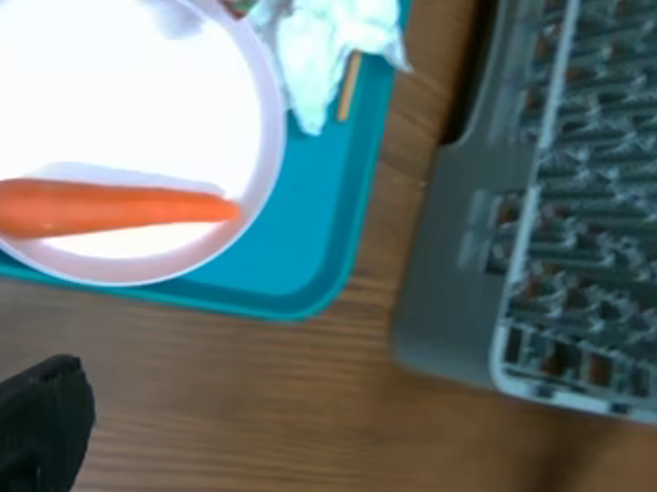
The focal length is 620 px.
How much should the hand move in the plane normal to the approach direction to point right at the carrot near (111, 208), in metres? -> It's 0.144 metres left and 0.088 metres down in the gripper's frame.
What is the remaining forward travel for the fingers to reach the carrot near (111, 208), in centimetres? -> Looks like 21.0 centimetres.
